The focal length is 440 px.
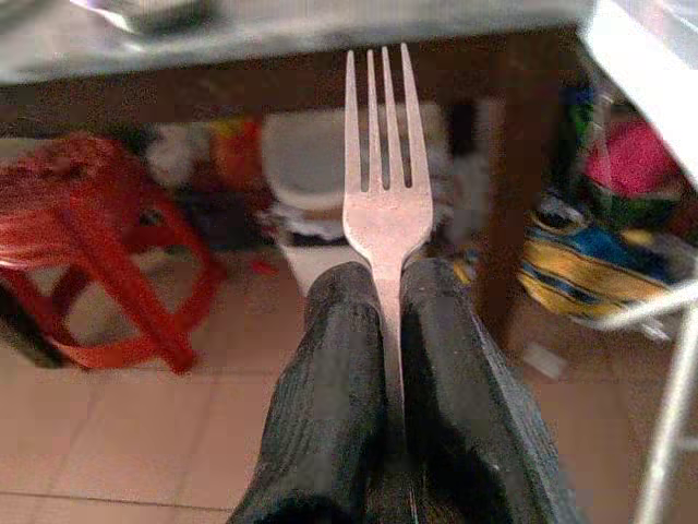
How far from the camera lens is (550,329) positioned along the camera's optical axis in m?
0.888

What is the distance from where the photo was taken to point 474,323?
71 mm

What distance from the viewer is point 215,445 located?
853 millimetres

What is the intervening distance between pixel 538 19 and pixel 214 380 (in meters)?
0.867

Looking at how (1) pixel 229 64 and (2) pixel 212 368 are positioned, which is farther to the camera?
(2) pixel 212 368

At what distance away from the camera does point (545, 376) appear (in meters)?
0.833

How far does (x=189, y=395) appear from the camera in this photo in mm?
928

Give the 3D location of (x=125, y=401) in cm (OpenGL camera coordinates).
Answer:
(-47.8, -30.7, -93.8)

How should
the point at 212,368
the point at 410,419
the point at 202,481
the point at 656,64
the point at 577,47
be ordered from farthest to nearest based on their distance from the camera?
1. the point at 212,368
2. the point at 202,481
3. the point at 577,47
4. the point at 656,64
5. the point at 410,419

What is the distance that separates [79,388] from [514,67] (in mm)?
1050

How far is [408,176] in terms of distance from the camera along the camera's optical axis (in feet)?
0.398

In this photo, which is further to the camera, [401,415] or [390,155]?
[390,155]

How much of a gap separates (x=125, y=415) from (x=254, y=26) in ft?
2.718

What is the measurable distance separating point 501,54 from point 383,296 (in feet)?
1.265

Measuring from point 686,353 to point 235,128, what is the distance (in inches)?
36.46

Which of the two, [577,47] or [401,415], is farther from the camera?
[577,47]

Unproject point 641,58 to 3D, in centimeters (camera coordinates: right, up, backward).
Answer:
(19.5, 13.3, -29.3)

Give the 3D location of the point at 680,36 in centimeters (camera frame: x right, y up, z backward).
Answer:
(22.0, 14.7, -29.3)

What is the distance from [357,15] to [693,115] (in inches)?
11.34

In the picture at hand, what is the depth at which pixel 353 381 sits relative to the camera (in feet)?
0.200

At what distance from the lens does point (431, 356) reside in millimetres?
65

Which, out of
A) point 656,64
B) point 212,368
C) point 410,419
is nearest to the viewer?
point 410,419

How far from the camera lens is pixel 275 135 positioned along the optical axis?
3.468 feet
